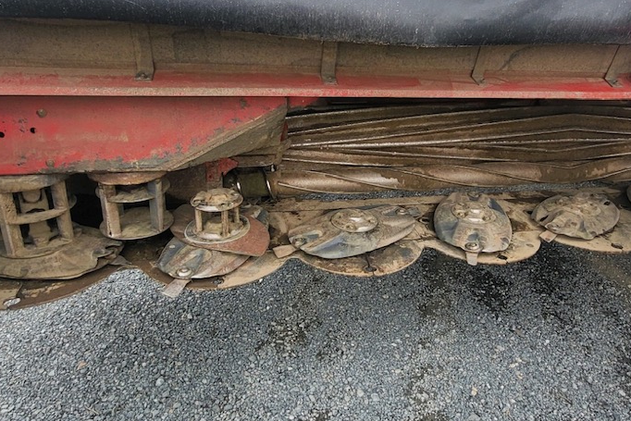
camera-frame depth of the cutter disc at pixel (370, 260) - 183 cm.
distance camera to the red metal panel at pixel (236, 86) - 145 cm.
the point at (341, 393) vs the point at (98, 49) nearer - The point at (98, 49).
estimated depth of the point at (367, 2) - 132 cm.
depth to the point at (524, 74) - 171 cm.
